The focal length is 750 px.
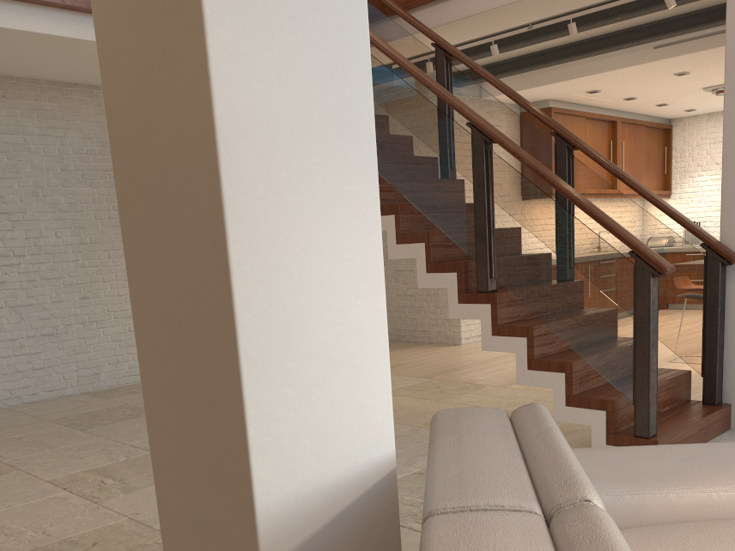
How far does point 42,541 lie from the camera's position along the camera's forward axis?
3344mm

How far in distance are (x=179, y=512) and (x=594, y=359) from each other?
2.81 metres

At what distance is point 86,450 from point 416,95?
317 cm

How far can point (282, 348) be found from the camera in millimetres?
1644

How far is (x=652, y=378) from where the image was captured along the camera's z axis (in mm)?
3788

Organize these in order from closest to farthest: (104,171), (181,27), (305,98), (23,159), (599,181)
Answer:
(181,27)
(305,98)
(599,181)
(23,159)
(104,171)

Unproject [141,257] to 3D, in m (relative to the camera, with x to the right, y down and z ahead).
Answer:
(-0.53, -0.04, 1.81)

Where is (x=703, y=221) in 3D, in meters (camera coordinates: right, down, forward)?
(5.05, -0.81, 11.34)

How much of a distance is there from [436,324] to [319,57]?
750cm

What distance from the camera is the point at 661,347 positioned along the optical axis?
7.76 m

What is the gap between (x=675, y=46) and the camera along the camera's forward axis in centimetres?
746

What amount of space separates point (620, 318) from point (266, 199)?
110 inches

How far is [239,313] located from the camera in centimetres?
157

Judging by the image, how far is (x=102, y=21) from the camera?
5.98 ft

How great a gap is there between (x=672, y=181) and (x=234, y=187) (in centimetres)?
1130

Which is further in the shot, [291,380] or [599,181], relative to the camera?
[599,181]

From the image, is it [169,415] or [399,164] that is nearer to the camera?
[169,415]

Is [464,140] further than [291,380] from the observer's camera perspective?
Yes

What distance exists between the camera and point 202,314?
1.65 metres

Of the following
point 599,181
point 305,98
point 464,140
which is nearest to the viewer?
point 305,98

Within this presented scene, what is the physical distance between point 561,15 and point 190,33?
5754 millimetres

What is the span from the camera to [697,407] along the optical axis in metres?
4.40

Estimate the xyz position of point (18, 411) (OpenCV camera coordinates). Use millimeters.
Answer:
(-3054, 1192, 6558)
